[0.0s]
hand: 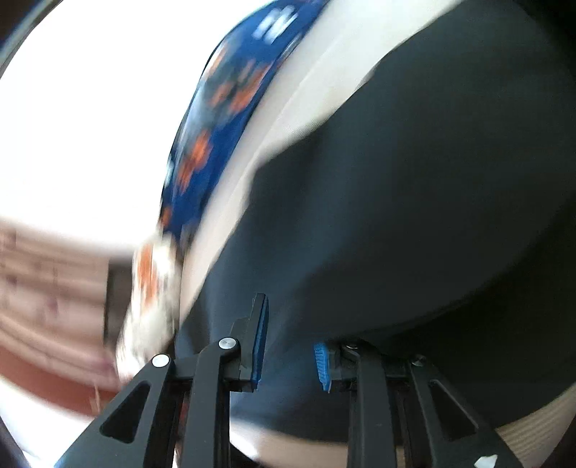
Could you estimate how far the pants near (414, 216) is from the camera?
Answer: The distance from the camera to the pants near (414, 216) is 94 mm.
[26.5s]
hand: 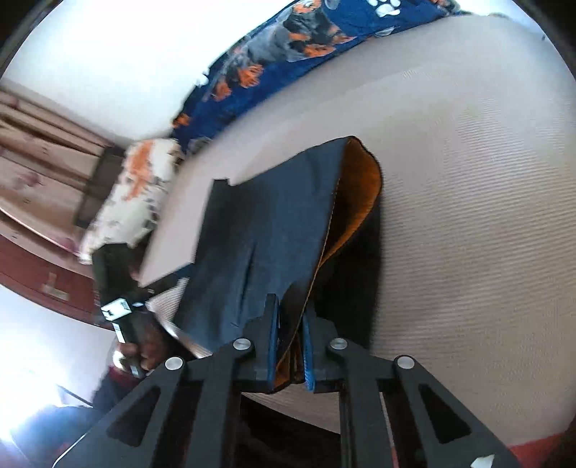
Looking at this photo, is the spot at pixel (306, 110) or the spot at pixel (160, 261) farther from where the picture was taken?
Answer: Given the spot at pixel (306, 110) and the spot at pixel (160, 261), the farther one from the lens is the spot at pixel (160, 261).
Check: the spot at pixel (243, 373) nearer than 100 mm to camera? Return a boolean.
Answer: True
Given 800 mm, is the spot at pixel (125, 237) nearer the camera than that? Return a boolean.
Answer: True
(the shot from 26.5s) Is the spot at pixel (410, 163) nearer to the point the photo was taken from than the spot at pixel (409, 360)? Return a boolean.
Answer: False
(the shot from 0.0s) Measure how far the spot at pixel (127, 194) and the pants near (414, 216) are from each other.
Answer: The real-world distance between the spot at pixel (127, 194) and the pants near (414, 216) is approximately 898 mm.
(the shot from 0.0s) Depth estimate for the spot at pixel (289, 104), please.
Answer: Seen from the camera, the spot at pixel (289, 104) lies at a depth of 269 mm.
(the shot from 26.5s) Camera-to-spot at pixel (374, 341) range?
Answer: By my estimate, the spot at pixel (374, 341) is 138 mm from the camera.
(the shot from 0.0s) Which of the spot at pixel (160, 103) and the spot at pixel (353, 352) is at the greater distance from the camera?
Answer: Ranking the spot at pixel (160, 103) and the spot at pixel (353, 352) by depth, the farther comes out as the spot at pixel (160, 103).
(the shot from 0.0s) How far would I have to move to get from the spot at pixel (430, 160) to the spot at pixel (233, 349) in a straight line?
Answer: The spot at pixel (430, 160) and the spot at pixel (233, 349) sit about 126 mm from each other.
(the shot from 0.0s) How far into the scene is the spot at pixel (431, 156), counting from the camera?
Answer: The spot at pixel (431, 156) is at a depth of 89 mm.
